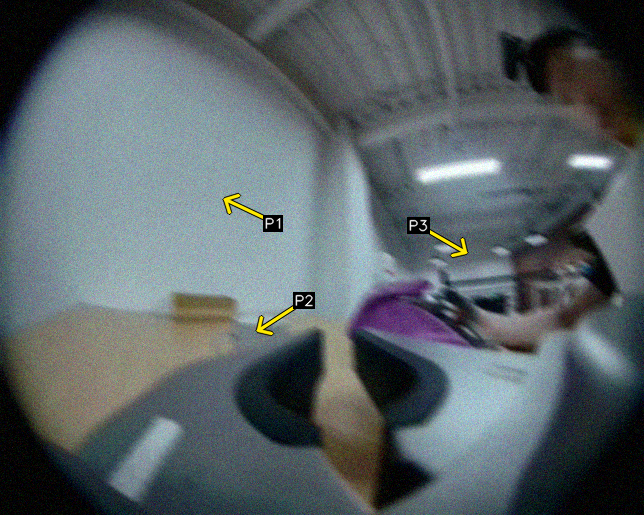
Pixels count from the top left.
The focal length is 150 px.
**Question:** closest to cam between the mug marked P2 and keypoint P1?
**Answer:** mug marked P2

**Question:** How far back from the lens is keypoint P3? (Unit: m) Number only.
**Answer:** 3.38

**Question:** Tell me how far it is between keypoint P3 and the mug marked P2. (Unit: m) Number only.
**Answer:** 5.08

